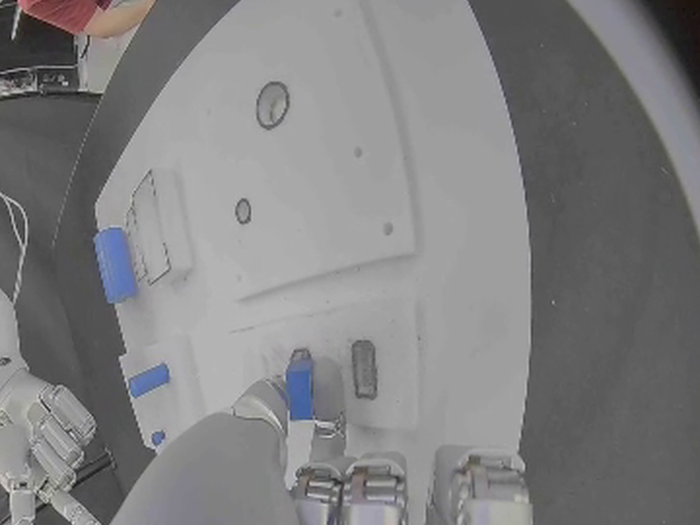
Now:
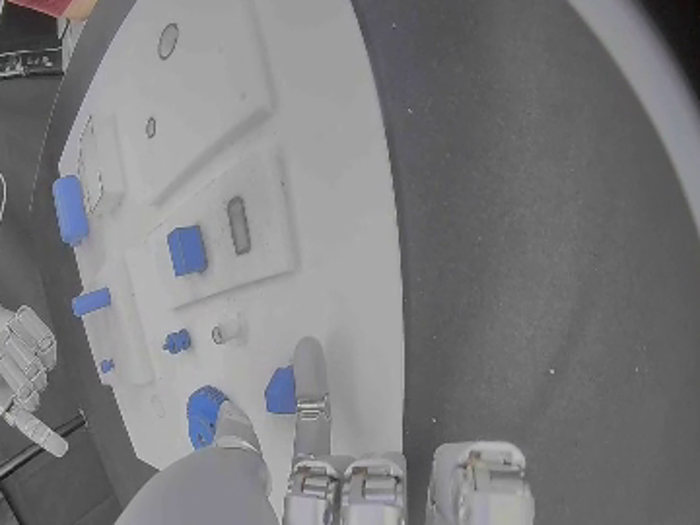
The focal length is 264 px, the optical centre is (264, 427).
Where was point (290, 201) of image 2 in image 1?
[423, 360]
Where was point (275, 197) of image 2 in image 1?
[412, 358]
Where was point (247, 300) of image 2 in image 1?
[355, 434]
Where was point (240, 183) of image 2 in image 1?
[372, 328]
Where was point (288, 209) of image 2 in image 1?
[420, 367]
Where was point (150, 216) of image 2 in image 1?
[230, 307]
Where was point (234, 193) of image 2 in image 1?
[363, 335]
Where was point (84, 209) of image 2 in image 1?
[132, 268]
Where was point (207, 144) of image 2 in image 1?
[330, 265]
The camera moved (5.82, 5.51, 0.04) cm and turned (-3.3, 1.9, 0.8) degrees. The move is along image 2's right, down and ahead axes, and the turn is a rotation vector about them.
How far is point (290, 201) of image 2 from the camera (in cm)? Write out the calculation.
Same point in image 1: (423, 360)
Lens distortion: too large to triangulate
Depth ≈ 11.0 cm
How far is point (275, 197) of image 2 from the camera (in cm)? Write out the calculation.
Same point in image 1: (412, 358)
Lens distortion: too large to triangulate
Depth ≈ 10.8 cm
